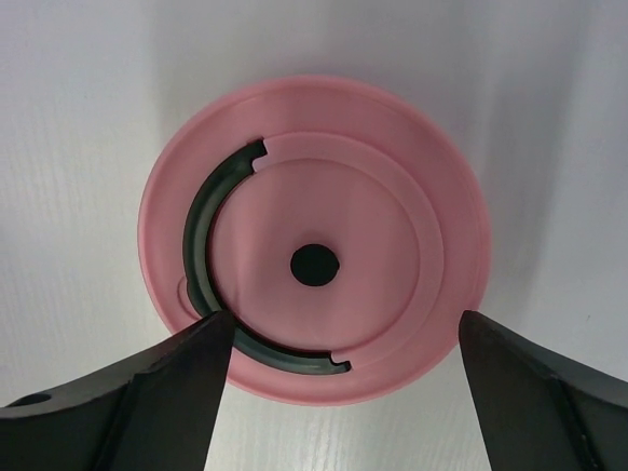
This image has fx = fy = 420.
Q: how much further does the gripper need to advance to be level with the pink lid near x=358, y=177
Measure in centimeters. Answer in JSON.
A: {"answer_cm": 2.3}
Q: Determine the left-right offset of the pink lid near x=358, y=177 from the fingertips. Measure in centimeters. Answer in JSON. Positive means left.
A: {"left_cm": -0.5}
